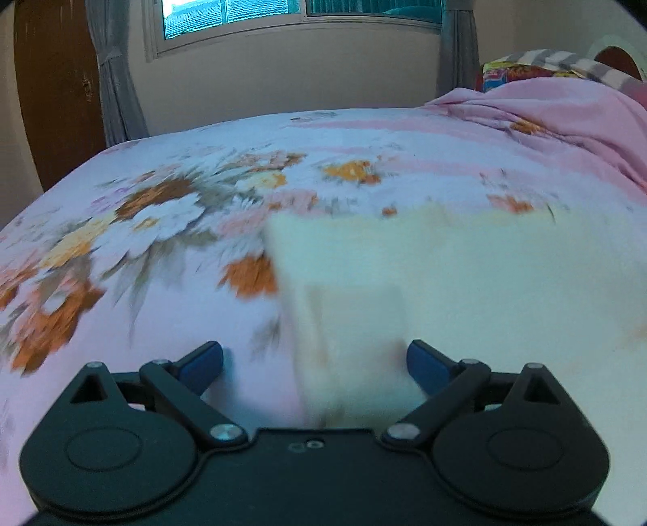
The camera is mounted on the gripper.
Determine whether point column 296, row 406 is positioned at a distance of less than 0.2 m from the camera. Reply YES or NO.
YES

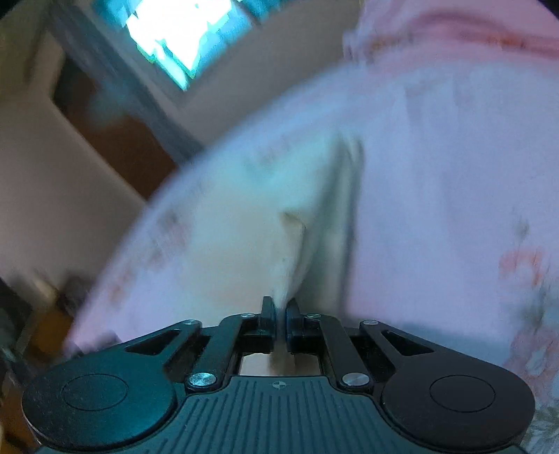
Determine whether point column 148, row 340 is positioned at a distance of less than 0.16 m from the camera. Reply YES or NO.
YES

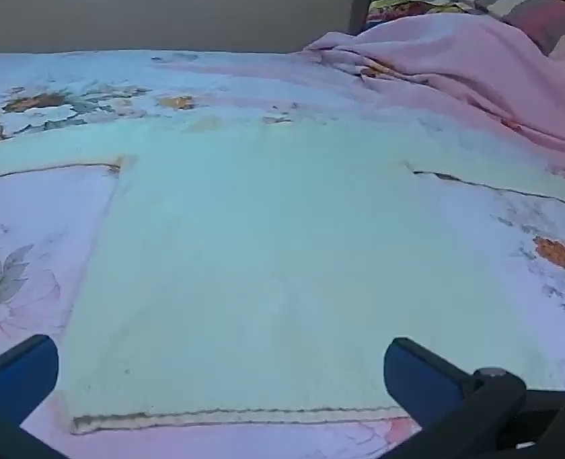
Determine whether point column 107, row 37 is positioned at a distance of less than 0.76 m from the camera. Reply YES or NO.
NO

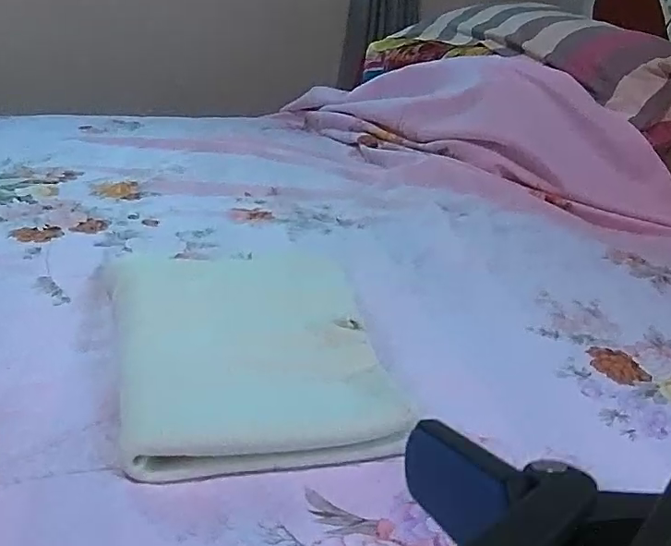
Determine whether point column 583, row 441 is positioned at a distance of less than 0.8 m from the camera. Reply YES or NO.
YES

